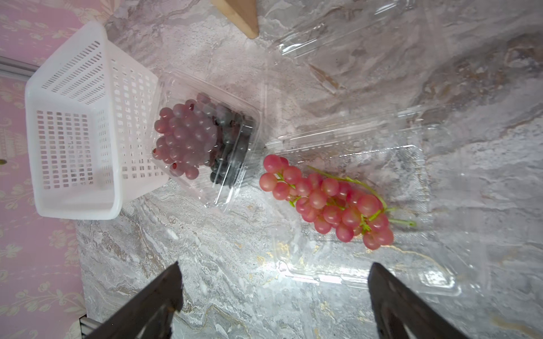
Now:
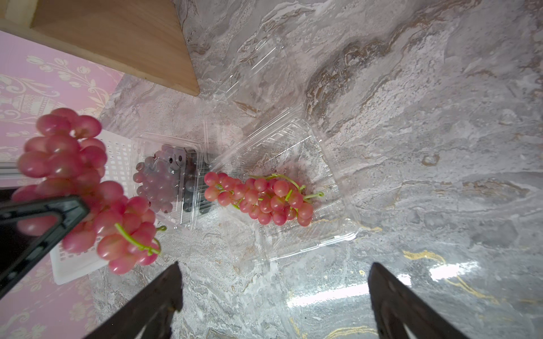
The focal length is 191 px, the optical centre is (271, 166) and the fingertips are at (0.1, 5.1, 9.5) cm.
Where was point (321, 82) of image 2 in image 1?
[454, 78]
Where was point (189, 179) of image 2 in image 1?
[234, 151]
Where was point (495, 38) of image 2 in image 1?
out of view
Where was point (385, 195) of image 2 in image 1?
[493, 248]
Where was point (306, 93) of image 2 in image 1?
[423, 86]
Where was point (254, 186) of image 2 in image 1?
[321, 186]
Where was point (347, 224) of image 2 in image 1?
[424, 262]
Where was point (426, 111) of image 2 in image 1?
out of view
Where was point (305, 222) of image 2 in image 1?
[373, 246]
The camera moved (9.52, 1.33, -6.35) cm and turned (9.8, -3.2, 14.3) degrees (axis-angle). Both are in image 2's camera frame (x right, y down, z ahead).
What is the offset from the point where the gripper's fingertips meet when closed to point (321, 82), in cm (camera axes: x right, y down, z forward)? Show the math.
Same point in image 1: (454, 78)
Lens distortion: small
Without the rotation = (454, 78) rotated by (-9.8, 3.2, -14.3) degrees = (436, 70)
Shift in x = 436 - 321 = 115 px
Pixels from centre = 436 - 271 = 165 px
Depth = (focal length * move right - pixels from centre * move ahead) / shift = (191 * 9.52 - 165 * (-6.35)) / 115 = (1818.32 - (-1047.75)) / 115 = 2866.07 / 115 = 24.9 cm
Right of the camera ≈ 6.6 cm
Down from the camera ≈ -10.2 cm
Offset = (right, down, depth) - fingertips = (6.6, -10.2, 24.9) - (0.1, 5.1, 9.5) = (6.5, -15.3, 15.4) cm
Is that point where the fingertips would close? no
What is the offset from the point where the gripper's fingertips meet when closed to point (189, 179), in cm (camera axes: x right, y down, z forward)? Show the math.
Same point in image 1: (234, 151)
Lens distortion: small
Without the rotation = (234, 151) rotated by (-9.8, 3.2, -14.3) degrees = (246, 192)
Shift in x = 246 - 189 = 57 px
Pixels from centre = 246 - 271 = -25 px
Depth = (focal length * move right - pixels from centre * move ahead) / shift = (191 * 9.52 - (-25) * (-6.35)) / 57 = (1818.32 - 158.75) / 57 = 1659.57 / 57 = 29.1 cm
Right of the camera = (x - centre x) * depth / focal length = (189 - 271) * 29.1 / 191 = -12.5 cm
Down from the camera = (y - centre y) * depth / focal length = (179 - 166) * 29.1 / 191 = 2.0 cm
Offset = (right, down, depth) - fingertips = (-12.5, 2.0, 29.1) - (0.1, 5.1, 9.5) = (-12.6, -3.1, 19.6) cm
Is that point where the fingertips would close? no
